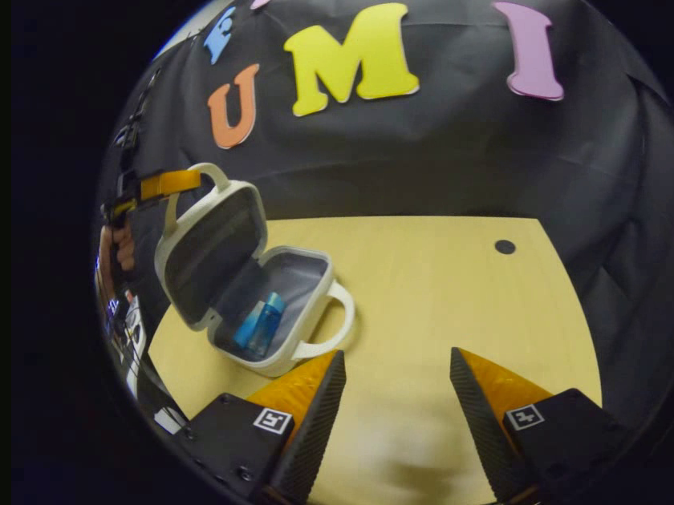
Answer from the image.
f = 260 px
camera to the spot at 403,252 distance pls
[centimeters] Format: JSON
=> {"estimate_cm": 61.8}
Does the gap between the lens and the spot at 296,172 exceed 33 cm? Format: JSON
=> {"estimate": true}
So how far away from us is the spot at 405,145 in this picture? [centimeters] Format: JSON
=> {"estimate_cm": 63.0}
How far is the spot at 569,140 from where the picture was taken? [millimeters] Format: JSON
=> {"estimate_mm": 433}
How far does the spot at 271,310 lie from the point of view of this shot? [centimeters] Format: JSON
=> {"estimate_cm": 47.8}
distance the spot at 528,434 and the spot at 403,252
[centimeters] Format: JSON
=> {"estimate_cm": 58.3}
